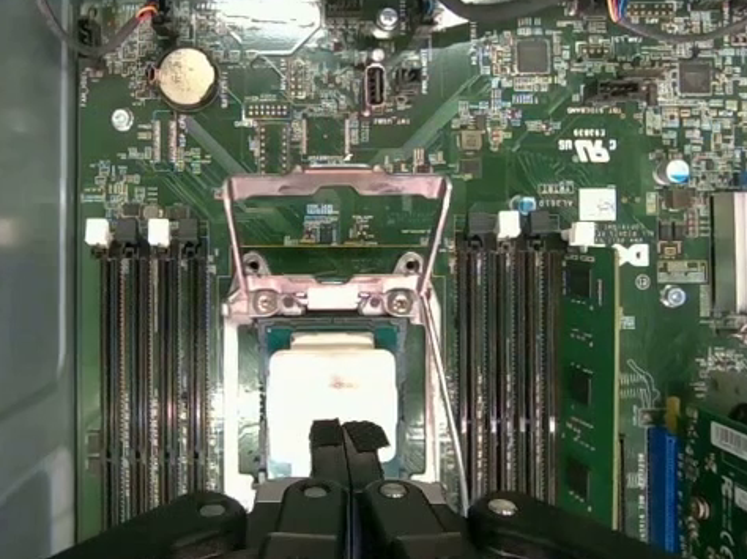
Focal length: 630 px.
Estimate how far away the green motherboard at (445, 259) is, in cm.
22.3
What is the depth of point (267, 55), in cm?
22.3
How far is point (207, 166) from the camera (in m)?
0.222
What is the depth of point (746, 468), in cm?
17.6
